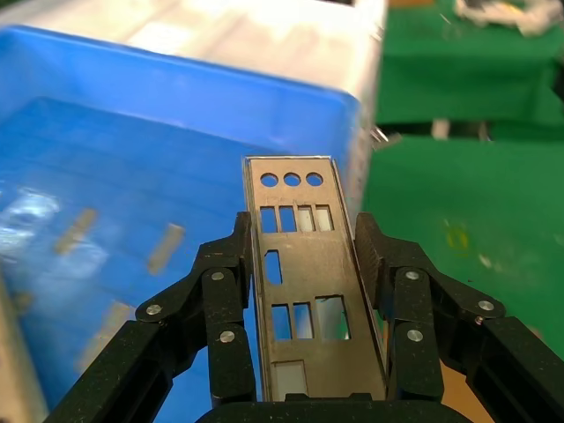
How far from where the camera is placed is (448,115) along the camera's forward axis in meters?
1.366

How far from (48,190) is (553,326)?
2.053 ft

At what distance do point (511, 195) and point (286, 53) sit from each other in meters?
0.483

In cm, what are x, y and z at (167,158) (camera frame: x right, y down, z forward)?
(-10.4, -4.8, 34.8)

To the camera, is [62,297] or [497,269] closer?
[62,297]

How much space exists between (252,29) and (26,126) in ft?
1.157

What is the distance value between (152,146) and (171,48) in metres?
0.244

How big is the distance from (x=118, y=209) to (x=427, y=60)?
121.2 centimetres

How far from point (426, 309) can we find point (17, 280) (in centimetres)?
26.6

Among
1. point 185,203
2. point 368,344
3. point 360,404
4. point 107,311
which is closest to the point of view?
point 360,404

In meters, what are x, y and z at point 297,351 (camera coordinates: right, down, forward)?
(0.006, 0.051, 0.139)

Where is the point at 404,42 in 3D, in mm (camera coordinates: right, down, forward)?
(399, -548, 1250)

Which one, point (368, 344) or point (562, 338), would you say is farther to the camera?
point (562, 338)

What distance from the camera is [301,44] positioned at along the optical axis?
1.818 ft

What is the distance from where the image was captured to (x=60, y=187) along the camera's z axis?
1.039 feet

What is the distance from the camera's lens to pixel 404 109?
1375mm

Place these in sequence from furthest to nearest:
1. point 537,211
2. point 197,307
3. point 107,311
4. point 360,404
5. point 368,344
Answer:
point 537,211, point 107,311, point 368,344, point 197,307, point 360,404

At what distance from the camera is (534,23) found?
121.5 centimetres

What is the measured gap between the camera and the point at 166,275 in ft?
0.867

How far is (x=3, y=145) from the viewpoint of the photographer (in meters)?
0.349

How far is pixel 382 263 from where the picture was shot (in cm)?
13.2

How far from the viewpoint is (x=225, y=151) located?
35.8 centimetres

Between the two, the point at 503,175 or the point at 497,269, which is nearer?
the point at 497,269
